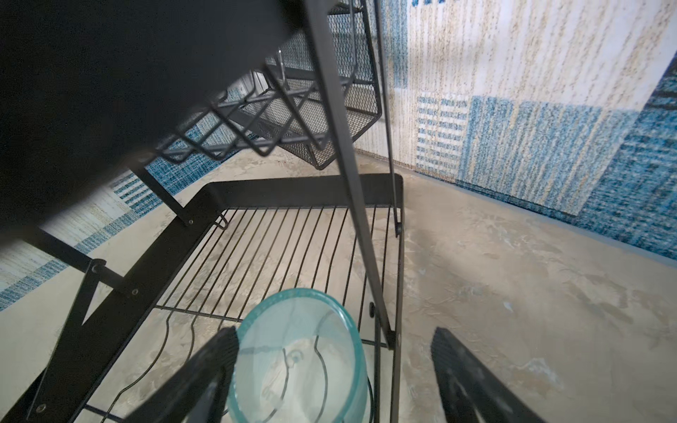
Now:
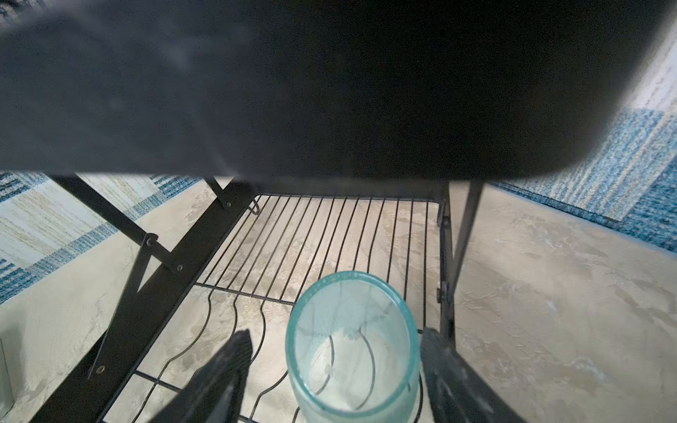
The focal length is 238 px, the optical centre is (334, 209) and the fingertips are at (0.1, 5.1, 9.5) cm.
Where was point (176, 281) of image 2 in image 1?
[131, 306]
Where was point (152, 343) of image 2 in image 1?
[106, 372]
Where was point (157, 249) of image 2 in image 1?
[106, 274]
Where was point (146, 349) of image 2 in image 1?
[99, 378]
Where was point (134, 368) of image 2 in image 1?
[85, 401]
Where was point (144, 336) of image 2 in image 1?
[96, 365]
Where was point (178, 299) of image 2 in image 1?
[135, 324]
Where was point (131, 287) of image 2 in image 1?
[75, 317]
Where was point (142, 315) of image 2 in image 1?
[93, 343]
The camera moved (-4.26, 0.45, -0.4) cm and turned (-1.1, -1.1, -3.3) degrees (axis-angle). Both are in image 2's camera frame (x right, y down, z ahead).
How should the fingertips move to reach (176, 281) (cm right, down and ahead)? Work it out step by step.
Match in image 1: (131, 306)
Lens distortion: small
With the camera's turn undone = (131, 306) rotated by (1.1, 1.1, 3.3) degrees = (135, 288)
Shift in x = 135 - 176 = -41 px
Pixels from centre = 135 - 334 = -199 px
Depth = (focal length * move right - pixels from centre * move ahead) / shift = (238 * (-4.26) - (-199) * (-0.4)) / (-41) = (-1013.88 - 79.6) / (-41) = -1093.48 / (-41) = 26.7 cm
Right of the camera: about -17.8 cm
Down from the camera: about 7.5 cm
From the fingertips = (right, down, depth) - fingertips = (-17.8, 7.5, 26.7) - (0.1, 5.1, 9.5) = (-17.9, 2.4, 17.2) cm
Is that point where the fingertips would close? no
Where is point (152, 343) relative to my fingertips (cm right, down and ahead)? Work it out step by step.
Match in image 1: (106, 372)
Lens distortion: small
With the camera's turn undone = (106, 372) rotated by (1.1, 1.1, 3.3) degrees = (109, 350)
Shift in x = 109 - 152 = -43 px
Pixels from centre = 109 - 334 = -225 px
Depth = (focal length * move right - pixels from centre * move ahead) / shift = (238 * (-4.26) - (-225) * (-0.4)) / (-43) = (-1013.88 - 90) / (-43) = -1103.88 / (-43) = 25.7 cm
Right of the camera: about -19.8 cm
Down from the camera: about 13.6 cm
From the fingertips = (right, down, depth) - fingertips = (-19.8, 13.6, 25.7) - (0.1, 5.1, 9.5) = (-19.9, 8.5, 16.2) cm
Is that point where the fingertips would close? no
